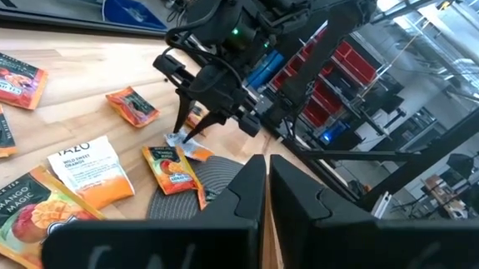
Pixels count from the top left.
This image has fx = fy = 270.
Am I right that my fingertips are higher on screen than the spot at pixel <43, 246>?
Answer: Yes.
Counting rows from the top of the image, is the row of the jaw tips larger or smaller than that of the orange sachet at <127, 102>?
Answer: Larger.
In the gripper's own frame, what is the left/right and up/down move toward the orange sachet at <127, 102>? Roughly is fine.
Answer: 7 inches to the left, then 2 inches down.
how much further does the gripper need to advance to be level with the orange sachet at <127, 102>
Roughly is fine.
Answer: 11 inches.
